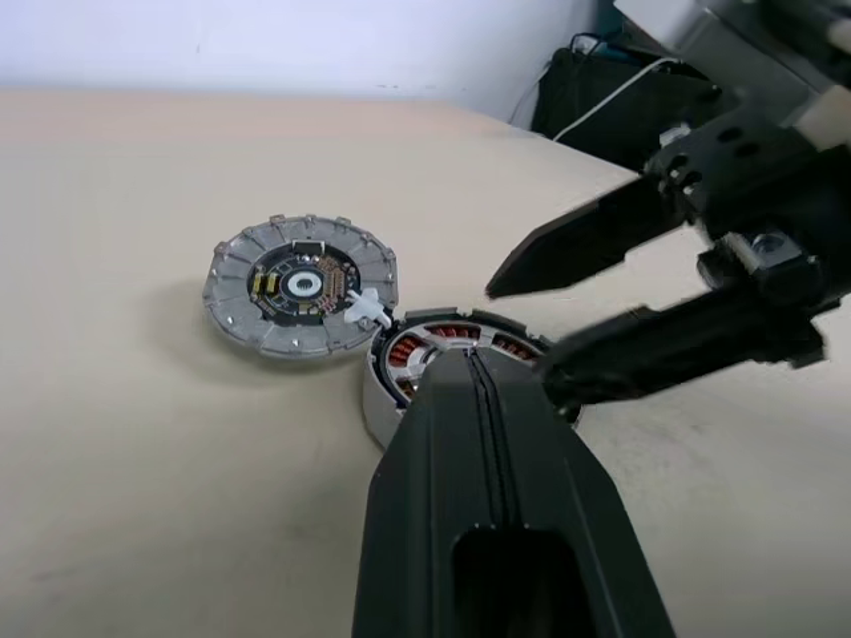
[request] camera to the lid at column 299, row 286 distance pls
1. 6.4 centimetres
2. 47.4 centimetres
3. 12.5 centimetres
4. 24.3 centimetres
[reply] 4
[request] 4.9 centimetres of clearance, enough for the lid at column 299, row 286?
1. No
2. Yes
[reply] 1
